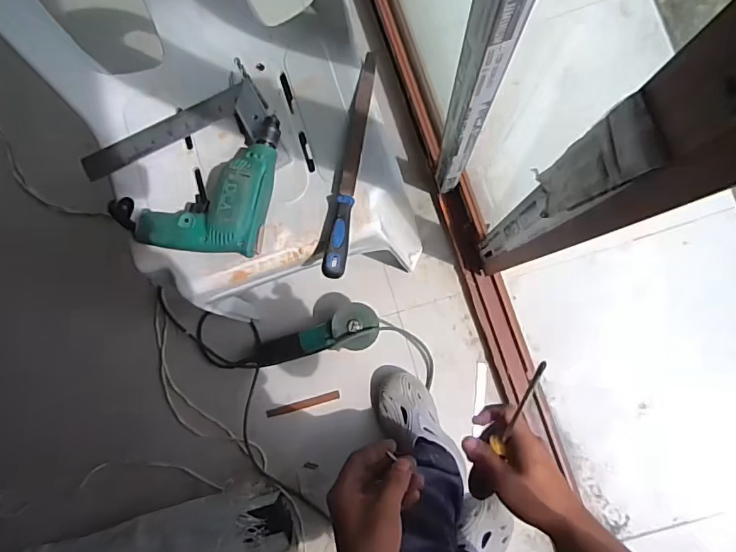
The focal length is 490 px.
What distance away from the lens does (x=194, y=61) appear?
70.5 cm

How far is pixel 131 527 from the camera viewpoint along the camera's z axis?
3.465 feet

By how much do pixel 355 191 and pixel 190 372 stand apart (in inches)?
28.24

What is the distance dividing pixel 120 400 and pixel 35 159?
2.156 ft

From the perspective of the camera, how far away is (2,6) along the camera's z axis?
0.543m

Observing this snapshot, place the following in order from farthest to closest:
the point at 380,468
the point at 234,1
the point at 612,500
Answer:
the point at 612,500 → the point at 234,1 → the point at 380,468

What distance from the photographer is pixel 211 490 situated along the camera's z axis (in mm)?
1100

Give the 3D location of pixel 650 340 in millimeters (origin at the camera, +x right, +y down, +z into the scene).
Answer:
(650, 147, 1127)

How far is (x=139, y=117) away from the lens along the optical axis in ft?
2.287

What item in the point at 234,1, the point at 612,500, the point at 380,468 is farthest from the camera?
the point at 612,500

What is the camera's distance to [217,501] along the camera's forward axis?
1094 mm

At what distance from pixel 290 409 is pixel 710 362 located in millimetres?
986

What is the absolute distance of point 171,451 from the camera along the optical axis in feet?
3.722

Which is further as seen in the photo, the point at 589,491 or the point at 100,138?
the point at 589,491

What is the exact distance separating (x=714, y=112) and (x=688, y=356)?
1064mm

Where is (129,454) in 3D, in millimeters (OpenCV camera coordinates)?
(-555, 414, 1138)

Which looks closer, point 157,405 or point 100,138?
point 100,138

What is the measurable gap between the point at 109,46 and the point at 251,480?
1.278m

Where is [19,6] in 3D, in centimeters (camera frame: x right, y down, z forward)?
(-39.7, -30.7, 56.1)

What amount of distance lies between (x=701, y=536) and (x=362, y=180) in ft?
3.596

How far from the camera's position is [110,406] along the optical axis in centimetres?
114.4

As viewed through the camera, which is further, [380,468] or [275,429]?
[275,429]

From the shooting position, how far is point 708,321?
116.4 cm
